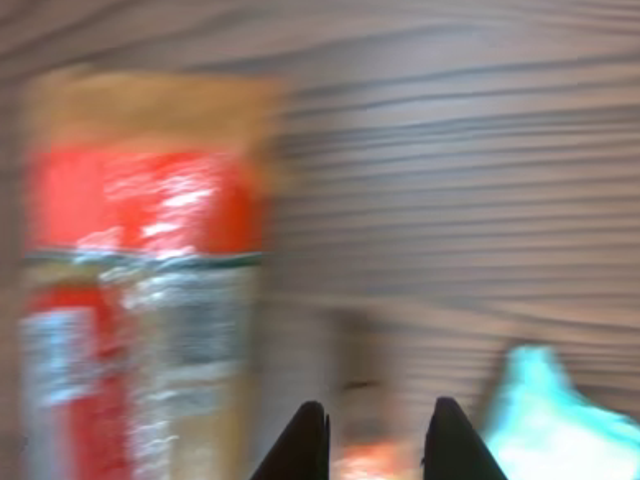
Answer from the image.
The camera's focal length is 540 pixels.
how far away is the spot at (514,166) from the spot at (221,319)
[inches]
5.5

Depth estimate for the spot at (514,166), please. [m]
0.227

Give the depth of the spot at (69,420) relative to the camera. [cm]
20.6

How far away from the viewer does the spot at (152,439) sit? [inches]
8.4

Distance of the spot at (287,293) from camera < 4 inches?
no

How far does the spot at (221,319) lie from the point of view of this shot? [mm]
214

